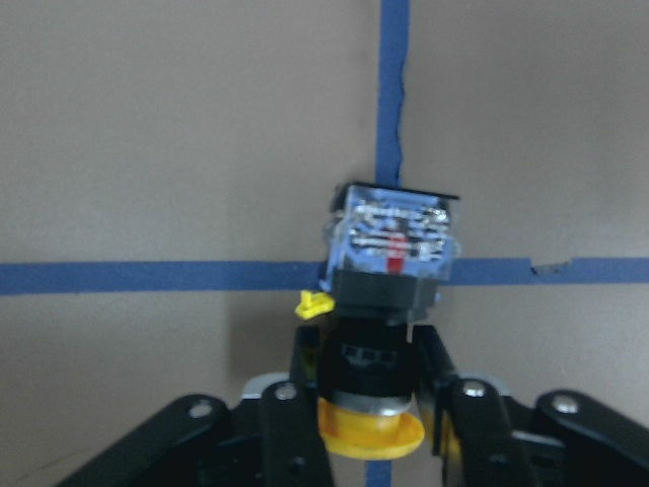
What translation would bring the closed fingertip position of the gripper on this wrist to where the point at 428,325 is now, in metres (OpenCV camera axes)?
(0.023, -0.009, 0.011)

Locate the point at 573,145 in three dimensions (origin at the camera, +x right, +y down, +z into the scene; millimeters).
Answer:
(87, -35, 172)

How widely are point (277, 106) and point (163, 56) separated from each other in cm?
3.8

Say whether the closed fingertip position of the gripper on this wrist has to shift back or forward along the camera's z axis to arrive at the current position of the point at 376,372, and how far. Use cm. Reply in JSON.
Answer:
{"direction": "back", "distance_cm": 2.7}

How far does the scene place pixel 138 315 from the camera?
15.5cm

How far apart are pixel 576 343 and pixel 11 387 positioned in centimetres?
19.8

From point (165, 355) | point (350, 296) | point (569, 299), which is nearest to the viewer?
point (350, 296)

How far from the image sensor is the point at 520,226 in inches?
6.77

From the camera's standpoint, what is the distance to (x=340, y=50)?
0.156 meters

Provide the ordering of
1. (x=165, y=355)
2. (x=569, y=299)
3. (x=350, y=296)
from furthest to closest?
(x=569, y=299), (x=165, y=355), (x=350, y=296)

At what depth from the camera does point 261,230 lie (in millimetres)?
158

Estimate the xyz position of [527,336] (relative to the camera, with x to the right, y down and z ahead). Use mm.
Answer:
(73, 35, 177)

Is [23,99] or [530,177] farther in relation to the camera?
[530,177]

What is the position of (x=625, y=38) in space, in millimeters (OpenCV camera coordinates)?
(106, -74, 171)

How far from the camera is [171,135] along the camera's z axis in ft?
0.496

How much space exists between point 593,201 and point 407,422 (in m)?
0.107

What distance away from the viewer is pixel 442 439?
0.388 ft

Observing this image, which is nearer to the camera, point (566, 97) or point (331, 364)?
point (331, 364)

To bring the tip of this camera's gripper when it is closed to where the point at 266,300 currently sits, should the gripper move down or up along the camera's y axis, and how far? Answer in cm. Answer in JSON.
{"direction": "up", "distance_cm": 1.9}

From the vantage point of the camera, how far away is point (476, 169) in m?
0.167

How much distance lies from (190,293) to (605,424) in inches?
4.78

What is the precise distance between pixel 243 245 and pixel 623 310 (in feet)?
0.478

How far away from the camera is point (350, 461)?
0.562 ft

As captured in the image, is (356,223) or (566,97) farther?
(566,97)

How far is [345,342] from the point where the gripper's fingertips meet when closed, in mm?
25

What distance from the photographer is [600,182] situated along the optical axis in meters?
0.175
